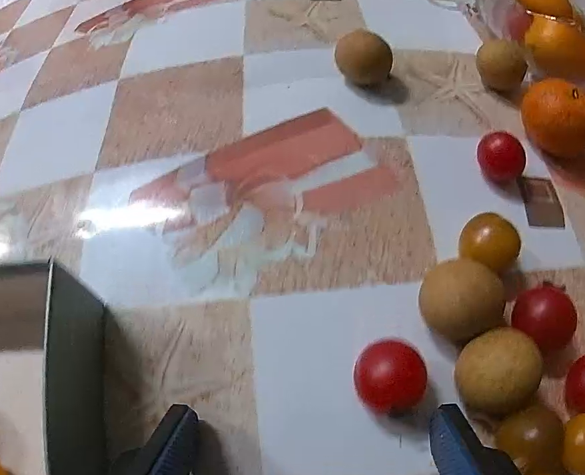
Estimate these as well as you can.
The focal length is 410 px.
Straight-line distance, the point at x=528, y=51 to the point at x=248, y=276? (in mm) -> They're about 173 mm apart.
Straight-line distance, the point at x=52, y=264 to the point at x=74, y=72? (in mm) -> They're about 154 mm apart.
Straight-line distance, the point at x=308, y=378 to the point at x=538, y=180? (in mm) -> They're about 125 mm apart.
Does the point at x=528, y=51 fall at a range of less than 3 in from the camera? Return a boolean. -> False
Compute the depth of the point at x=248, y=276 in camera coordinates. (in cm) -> Roughly 13.6 cm from the viewpoint.
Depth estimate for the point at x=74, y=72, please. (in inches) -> Roughly 7.9 in from the viewpoint.
